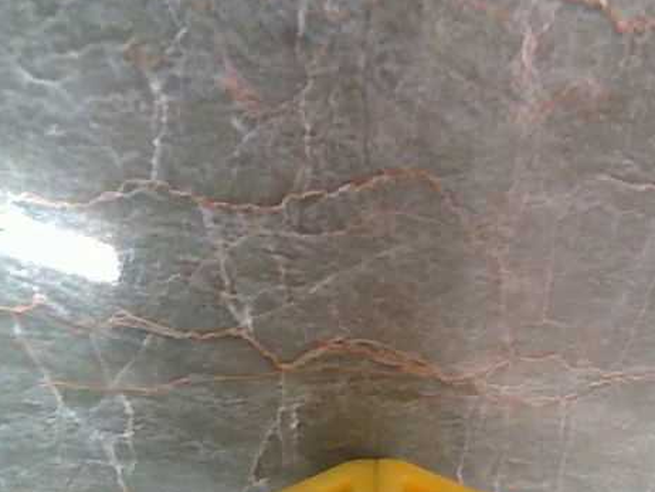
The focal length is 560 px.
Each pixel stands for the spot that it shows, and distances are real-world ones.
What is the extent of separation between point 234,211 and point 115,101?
18 mm

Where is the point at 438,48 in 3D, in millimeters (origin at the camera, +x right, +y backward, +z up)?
(13, -65, 23)

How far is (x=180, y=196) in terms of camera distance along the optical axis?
0.07 meters

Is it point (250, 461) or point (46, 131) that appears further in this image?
point (250, 461)

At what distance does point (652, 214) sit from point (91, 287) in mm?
77

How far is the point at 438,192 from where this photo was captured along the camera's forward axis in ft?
0.24

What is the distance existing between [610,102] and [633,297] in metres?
0.03

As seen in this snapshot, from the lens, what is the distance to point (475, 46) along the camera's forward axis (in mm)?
65

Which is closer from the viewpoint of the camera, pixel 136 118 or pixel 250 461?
pixel 136 118

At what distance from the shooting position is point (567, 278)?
7.8 cm

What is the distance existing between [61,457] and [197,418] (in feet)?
0.07

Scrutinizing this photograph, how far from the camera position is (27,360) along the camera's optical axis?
0.08 m

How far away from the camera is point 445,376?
0.08 metres

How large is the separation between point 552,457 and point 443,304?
0.04 metres

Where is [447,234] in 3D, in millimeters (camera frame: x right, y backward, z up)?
(16, -75, 2)

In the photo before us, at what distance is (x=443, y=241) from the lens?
75 mm

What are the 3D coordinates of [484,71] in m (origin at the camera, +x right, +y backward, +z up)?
(0.019, -0.066, 0.021)

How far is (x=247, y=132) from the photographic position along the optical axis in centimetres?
6.8

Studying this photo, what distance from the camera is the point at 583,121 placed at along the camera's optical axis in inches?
2.73
